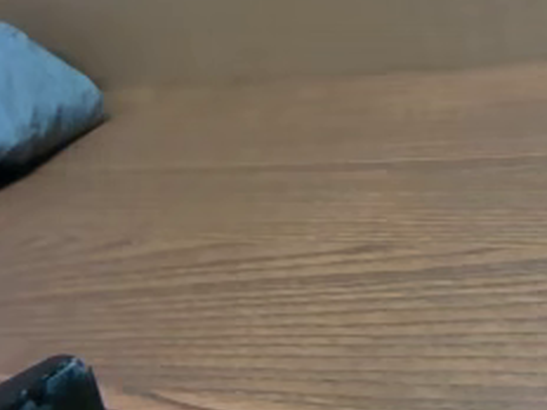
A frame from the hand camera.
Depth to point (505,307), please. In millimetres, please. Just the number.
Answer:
376
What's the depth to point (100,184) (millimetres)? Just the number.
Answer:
647
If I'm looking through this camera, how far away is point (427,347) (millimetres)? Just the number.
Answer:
372
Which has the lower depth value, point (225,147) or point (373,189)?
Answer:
point (373,189)
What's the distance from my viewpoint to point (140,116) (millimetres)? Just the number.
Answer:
754
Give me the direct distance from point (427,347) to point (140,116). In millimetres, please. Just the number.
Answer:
455
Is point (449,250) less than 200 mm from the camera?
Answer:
No
